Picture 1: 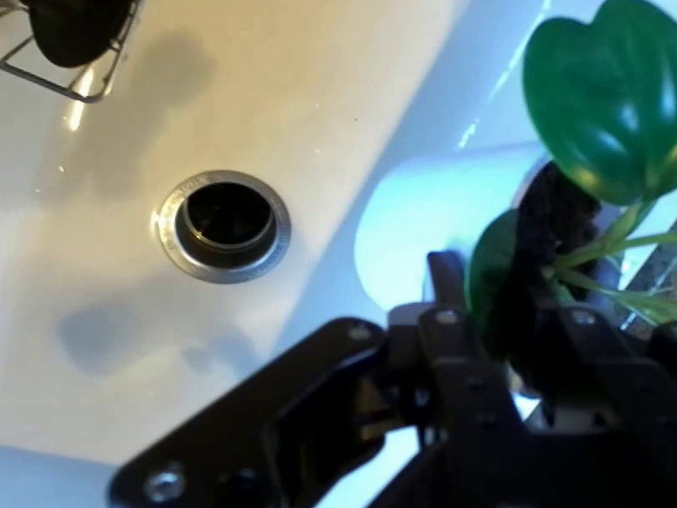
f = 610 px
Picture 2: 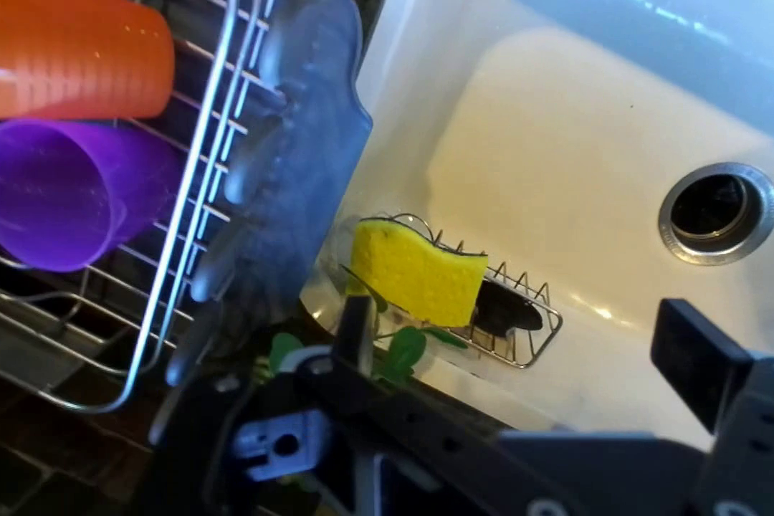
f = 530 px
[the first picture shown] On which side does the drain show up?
left

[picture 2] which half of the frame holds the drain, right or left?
right

